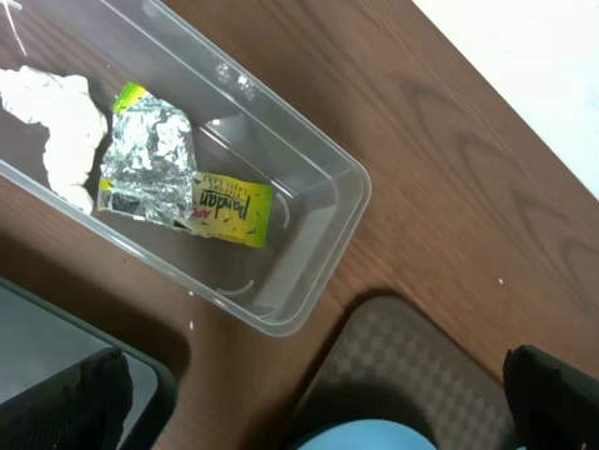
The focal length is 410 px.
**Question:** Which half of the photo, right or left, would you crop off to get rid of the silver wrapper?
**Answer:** left

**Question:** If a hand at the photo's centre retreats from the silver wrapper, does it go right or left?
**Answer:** right

